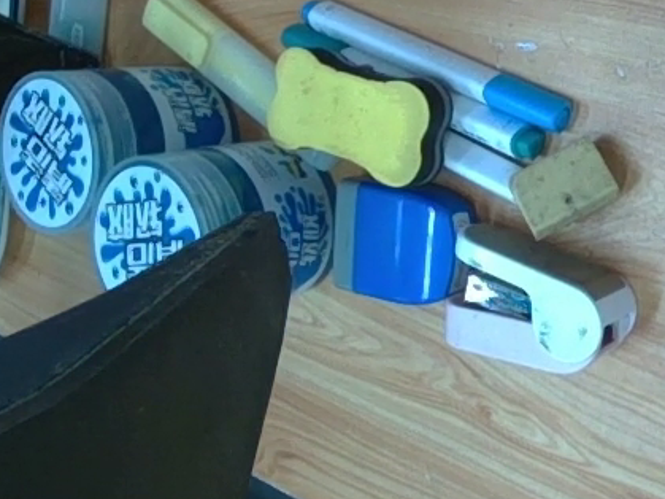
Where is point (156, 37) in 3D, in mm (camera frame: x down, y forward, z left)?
(-97, 481, 78)

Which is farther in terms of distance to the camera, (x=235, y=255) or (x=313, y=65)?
(x=313, y=65)

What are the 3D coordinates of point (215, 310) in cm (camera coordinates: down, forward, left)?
(0.7, 12.6, 1.3)

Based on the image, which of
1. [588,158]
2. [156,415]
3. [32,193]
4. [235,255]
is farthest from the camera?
[32,193]

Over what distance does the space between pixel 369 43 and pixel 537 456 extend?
6.49 inches

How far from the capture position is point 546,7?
345 millimetres

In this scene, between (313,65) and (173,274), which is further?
(313,65)

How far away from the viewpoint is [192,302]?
11.8cm

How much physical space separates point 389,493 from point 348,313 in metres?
0.07

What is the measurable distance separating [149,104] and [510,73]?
0.15 metres

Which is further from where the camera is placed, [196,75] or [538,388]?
[196,75]

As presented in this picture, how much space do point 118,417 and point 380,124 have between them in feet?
0.89

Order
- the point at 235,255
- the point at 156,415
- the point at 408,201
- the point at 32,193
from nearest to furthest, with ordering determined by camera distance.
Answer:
the point at 156,415
the point at 235,255
the point at 408,201
the point at 32,193

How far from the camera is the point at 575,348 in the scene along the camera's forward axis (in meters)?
0.33

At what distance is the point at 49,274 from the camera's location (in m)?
0.56

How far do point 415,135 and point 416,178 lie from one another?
0.61 inches

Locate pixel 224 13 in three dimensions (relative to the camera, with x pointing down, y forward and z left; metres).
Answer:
(-0.102, 0.450, 0.045)

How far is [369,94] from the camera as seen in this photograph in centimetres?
36.4

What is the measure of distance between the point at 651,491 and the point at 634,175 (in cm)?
10.9

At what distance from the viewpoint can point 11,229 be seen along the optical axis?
575mm

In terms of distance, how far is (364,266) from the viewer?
38.9 centimetres

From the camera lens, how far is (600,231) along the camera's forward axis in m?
0.34

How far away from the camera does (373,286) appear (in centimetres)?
38.8
